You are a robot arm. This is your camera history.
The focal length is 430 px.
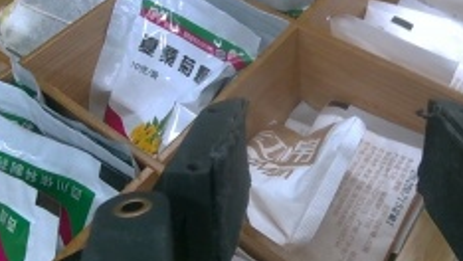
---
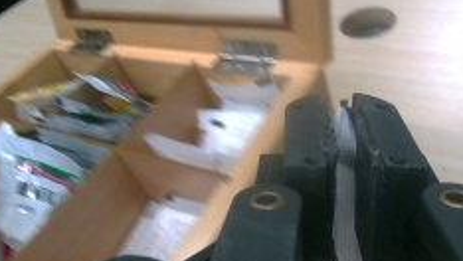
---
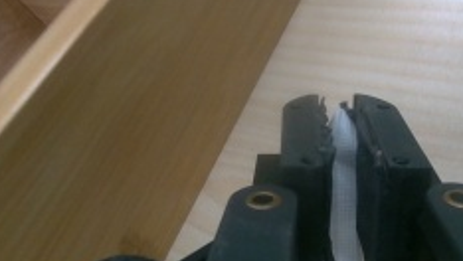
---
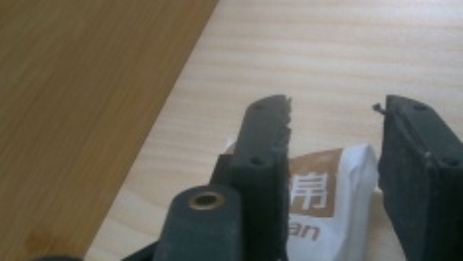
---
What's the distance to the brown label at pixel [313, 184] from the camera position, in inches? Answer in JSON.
{"answer_in": 4.5}

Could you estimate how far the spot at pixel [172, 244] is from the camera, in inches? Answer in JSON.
{"answer_in": 2.4}

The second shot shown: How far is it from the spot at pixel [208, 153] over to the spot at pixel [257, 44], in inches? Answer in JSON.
{"answer_in": 3.0}

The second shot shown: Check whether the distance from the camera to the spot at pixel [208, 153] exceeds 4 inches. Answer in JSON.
{"answer": true}

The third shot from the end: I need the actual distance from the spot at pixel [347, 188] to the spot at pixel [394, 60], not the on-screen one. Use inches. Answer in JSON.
{"answer_in": 10.1}

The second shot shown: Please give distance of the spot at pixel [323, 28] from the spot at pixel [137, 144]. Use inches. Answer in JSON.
{"answer_in": 4.4}

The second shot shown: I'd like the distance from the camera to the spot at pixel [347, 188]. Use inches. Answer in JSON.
{"answer_in": 3.5}

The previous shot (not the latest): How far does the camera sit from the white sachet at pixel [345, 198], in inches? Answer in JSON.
{"answer_in": 3.4}

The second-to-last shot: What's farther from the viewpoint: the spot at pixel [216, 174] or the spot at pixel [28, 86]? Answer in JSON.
{"answer": "spot at pixel [216, 174]"}

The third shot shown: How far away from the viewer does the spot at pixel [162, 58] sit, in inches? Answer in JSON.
{"answer_in": 5.2}

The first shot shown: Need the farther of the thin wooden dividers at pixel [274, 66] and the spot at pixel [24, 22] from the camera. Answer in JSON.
{"answer": "spot at pixel [24, 22]"}

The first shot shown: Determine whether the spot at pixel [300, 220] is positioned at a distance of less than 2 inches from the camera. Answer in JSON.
{"answer": false}

